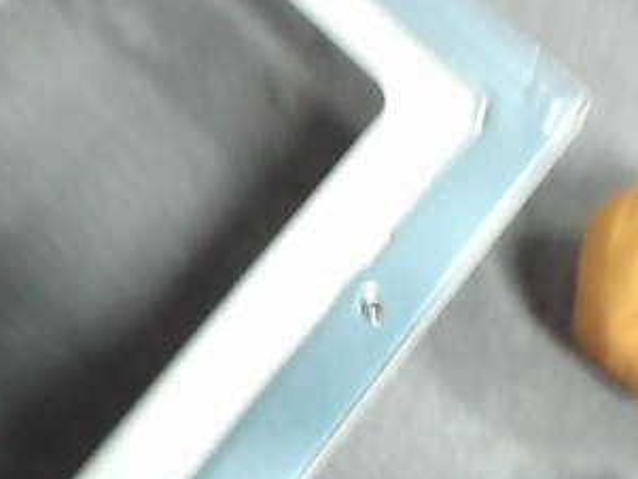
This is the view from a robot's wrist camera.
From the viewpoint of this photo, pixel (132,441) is 219 millimeters away.
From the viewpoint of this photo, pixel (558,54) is 331 millimeters away.
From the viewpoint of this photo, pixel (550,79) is 273 millimeters away.
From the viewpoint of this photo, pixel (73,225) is 270 millimeters away.
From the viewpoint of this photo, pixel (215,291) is 277 millimeters away.
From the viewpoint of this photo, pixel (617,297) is 269 millimeters away.
